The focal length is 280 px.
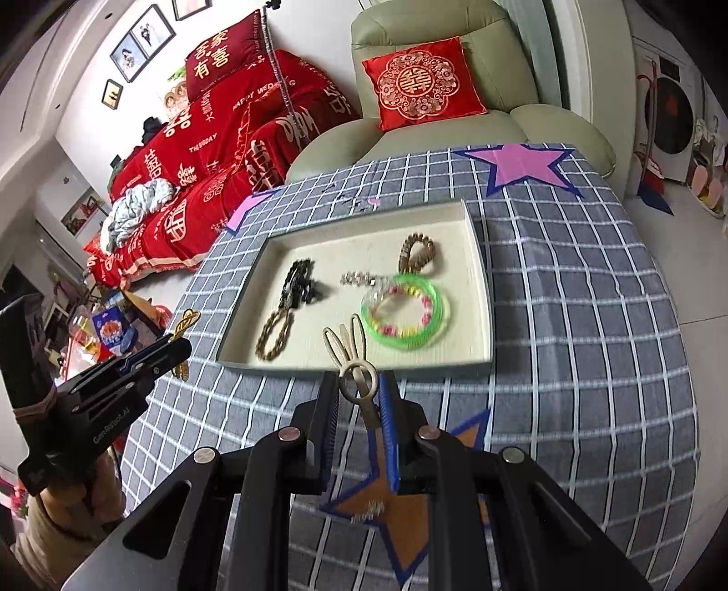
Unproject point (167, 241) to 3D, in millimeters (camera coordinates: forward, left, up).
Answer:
(1356, 1128, 412)

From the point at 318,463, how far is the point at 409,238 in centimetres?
27.7

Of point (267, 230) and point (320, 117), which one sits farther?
point (320, 117)

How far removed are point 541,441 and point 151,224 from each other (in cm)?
206.7

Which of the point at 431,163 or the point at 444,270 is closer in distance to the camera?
the point at 444,270

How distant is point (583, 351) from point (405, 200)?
12.21 inches

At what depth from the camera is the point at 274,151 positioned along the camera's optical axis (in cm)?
87.1

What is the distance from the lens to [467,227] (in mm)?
310

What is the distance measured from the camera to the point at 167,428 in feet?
1.010

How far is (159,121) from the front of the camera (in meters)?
1.449

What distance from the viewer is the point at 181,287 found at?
1.638 meters

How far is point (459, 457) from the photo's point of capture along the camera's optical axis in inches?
2.61

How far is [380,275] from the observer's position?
1.041ft

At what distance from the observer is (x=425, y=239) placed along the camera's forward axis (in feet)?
0.999

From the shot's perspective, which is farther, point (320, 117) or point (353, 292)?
point (320, 117)

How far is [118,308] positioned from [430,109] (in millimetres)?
1231

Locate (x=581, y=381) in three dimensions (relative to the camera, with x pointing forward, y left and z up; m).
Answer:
(0.175, -0.191, -0.060)

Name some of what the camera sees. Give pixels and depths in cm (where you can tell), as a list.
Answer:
- short silver chain (360, 278)
- grey checked tablecloth (587, 318): 19.9 cm
- small silver trinket (370, 508): 18.6 cm
- brown star (410, 509): 17.5 cm
- shallow cream-lined tray (480, 291)
- braided tan bracelet (275, 334)
